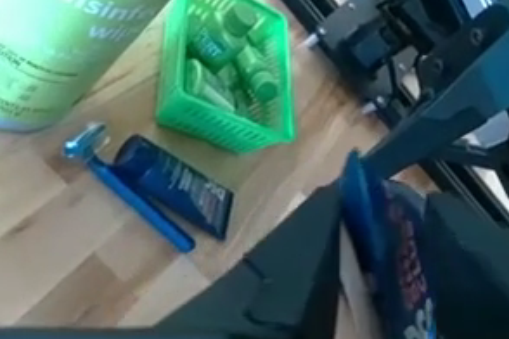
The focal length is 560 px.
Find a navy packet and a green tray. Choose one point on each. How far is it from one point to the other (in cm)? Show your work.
Navy packet: pixel (149, 170), depth: about 40.5 cm
Green tray: pixel (189, 115), depth: about 44.4 cm
Offset in the image plane: about 4.5 cm
Depth offset = 44.4 - 40.5 = 3.9 cm
Distance = sqrt(offset in the image plane^2 + depth offset^2) = sqrt(4.5^2 + 3.9^2) = 6.0 cm
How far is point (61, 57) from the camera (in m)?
0.312
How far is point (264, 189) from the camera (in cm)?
50.7
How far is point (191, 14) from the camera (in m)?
0.513
